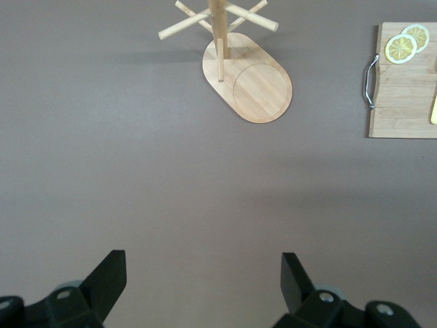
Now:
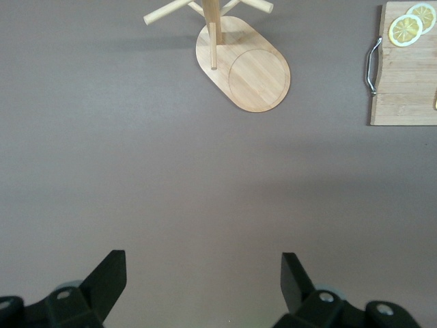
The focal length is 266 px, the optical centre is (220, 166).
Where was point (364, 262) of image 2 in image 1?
[364, 272]
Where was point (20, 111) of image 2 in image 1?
[33, 118]
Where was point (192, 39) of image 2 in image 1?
[199, 54]
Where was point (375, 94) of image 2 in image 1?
[373, 108]
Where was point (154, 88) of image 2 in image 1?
[162, 99]
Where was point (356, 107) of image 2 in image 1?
[355, 120]
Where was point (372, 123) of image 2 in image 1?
[370, 135]
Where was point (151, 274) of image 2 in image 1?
[153, 280]
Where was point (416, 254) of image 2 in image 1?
[415, 264]
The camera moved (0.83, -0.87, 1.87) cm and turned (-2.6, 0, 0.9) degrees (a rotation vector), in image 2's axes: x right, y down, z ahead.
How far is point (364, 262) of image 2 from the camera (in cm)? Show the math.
Match in image 1: (364, 272)
Lens distortion: small
Corrected for the turn = (364, 272) rotated by (2.6, 0, -0.9) degrees = (363, 256)
Disparity in y = 256 − 262 = -6 px, too small to triangulate
Depth ≈ 62.8 cm
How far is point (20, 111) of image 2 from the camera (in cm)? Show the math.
Match in image 1: (33, 118)
Lens distortion: small
Corrected for the turn = (33, 118) rotated by (2.6, 0, -0.9) degrees = (30, 108)
Disparity in x = 30 − 20 = 10 px
Pixels from centre = 30 − 220 = -190 px
Depth = (focal length × move right − pixels from centre × move ahead) / disparity = (266 × 0.83 − (-190) × 1.87) / 10 = (220.78 − (-355.3)) / 10 = 576.08 / 10 = 57.6 cm
